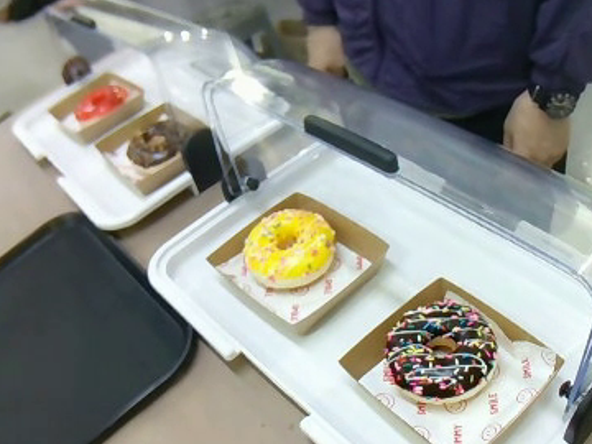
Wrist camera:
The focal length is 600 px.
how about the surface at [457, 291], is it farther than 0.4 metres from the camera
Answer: Yes.
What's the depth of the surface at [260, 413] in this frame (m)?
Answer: 0.500 metres.
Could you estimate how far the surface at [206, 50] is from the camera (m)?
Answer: 0.646 metres.
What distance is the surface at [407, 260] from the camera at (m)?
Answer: 0.587 metres.
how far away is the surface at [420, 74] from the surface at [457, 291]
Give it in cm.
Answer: 37.2 centimetres.
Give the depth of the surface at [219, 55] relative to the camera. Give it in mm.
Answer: 639 millimetres.
